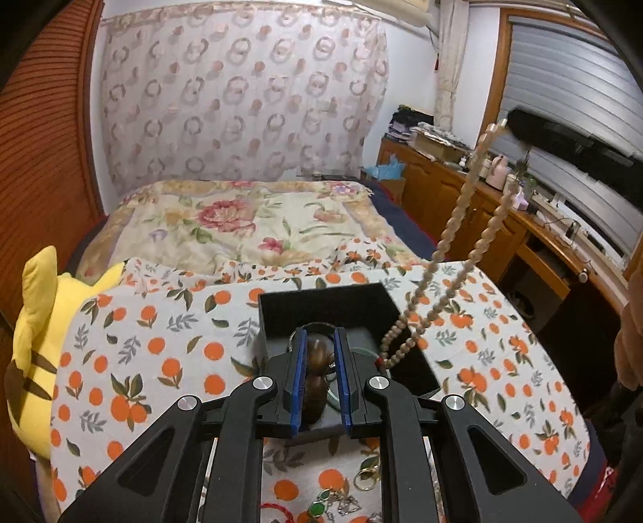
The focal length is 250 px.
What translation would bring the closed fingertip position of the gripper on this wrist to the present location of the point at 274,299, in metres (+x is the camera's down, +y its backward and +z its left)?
(-0.011, -0.092, 0.042)

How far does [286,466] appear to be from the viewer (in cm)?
15.4

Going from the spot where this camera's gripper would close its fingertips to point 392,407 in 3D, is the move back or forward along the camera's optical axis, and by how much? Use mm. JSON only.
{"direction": "back", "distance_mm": 64}

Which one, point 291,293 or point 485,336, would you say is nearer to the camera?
point 291,293

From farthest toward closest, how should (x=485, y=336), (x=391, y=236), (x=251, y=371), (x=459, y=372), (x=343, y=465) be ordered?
1. (x=391, y=236)
2. (x=485, y=336)
3. (x=459, y=372)
4. (x=251, y=371)
5. (x=343, y=465)

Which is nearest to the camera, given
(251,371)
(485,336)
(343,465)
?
(343,465)

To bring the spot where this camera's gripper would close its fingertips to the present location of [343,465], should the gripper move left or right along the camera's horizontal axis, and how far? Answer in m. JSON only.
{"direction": "right", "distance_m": 0.019}

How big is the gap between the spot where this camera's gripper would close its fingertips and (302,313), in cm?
11.3

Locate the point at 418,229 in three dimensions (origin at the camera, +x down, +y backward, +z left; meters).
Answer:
(-0.211, -1.097, -0.459)

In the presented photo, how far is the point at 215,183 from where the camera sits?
117.0 centimetres

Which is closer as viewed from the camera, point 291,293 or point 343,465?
point 343,465

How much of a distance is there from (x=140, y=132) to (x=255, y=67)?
0.990 meters

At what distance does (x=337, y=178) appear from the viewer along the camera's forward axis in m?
2.018

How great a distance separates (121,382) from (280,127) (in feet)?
6.434

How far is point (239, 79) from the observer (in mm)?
1306

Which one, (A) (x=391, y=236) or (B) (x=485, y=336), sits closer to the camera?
(B) (x=485, y=336)

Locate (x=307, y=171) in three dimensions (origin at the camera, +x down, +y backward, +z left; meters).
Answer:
(-0.885, -2.001, 0.117)

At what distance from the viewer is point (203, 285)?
56.7 centimetres

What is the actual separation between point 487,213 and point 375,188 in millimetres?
698

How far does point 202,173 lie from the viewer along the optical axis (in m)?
1.696

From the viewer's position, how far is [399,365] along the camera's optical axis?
223 millimetres

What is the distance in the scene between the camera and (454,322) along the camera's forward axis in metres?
0.306

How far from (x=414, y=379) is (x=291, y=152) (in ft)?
6.565

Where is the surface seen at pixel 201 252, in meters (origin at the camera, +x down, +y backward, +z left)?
(-0.073, -0.750, 0.396)

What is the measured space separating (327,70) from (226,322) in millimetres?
2011

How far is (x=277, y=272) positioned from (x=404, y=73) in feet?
7.024

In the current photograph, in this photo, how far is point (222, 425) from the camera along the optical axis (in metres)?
0.059
